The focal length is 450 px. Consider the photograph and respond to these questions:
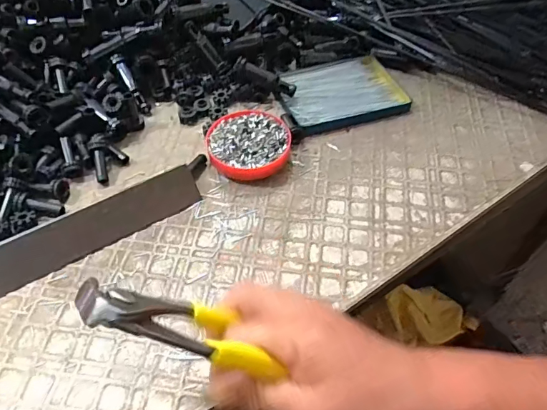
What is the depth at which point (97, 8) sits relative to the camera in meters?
0.500

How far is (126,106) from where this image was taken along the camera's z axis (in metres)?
0.446

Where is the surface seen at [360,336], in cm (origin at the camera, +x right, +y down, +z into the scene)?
(4.6, 7.0, 24.1)

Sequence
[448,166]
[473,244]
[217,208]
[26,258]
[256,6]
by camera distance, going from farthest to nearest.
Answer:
[473,244] → [256,6] → [448,166] → [217,208] → [26,258]

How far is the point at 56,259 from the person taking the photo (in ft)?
1.160

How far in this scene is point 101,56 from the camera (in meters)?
0.481

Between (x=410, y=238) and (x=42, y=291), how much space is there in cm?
29.2

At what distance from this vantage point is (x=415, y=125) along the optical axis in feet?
1.565

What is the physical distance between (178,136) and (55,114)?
4.48 inches

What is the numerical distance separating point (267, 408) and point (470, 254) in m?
1.015

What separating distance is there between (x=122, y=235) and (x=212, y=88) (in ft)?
0.667

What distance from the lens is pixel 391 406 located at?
0.741 ft

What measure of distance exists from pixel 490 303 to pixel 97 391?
107.6 cm

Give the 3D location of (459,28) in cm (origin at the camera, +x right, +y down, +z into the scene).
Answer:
(23.3, -22.0, 56.7)

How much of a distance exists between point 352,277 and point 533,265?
79.6 cm

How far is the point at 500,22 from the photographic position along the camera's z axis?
1.845 feet

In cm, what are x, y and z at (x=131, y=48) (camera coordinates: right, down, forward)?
(-15.7, -17.4, 50.3)

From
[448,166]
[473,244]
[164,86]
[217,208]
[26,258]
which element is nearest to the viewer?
[26,258]

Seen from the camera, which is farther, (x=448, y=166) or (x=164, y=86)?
(x=164, y=86)

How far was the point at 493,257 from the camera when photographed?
41.34 inches

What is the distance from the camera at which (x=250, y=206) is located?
0.397 meters

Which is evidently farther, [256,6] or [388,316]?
[388,316]
